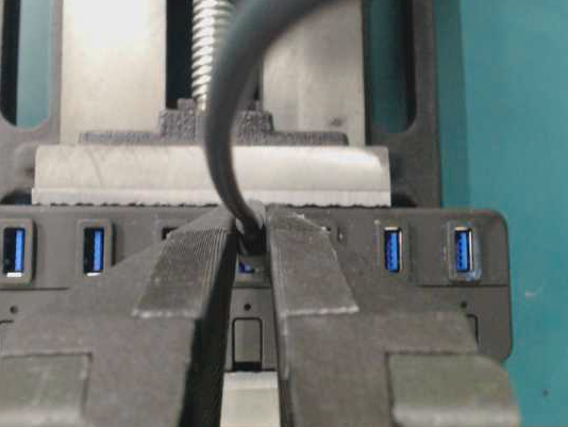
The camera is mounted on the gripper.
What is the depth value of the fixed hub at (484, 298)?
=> around 20.1 centimetres
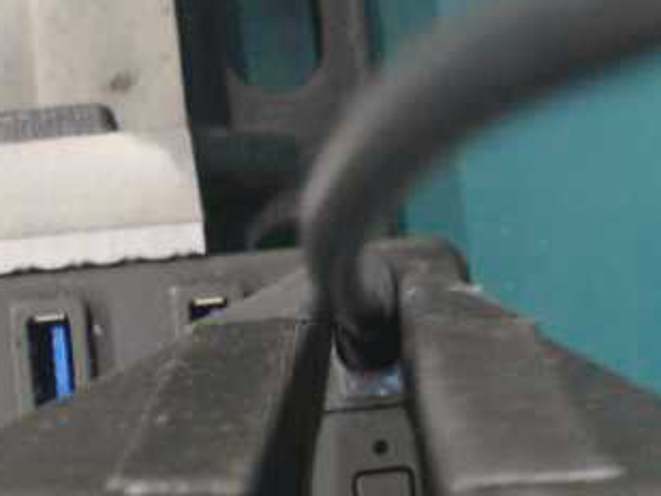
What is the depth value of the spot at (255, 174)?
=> around 22.9 centimetres
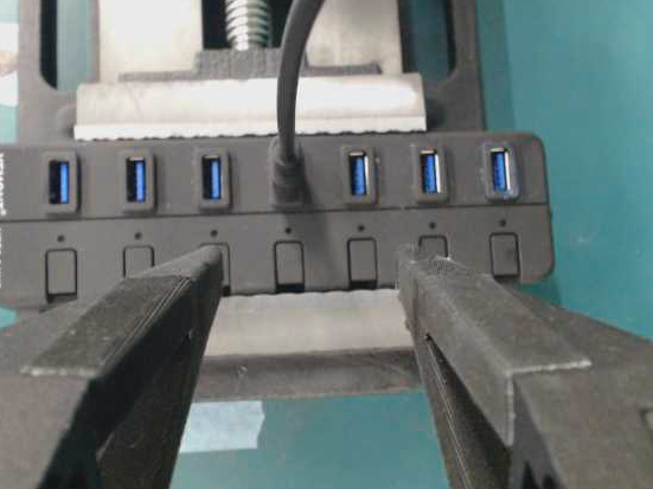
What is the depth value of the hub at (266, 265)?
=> around 21.6 centimetres
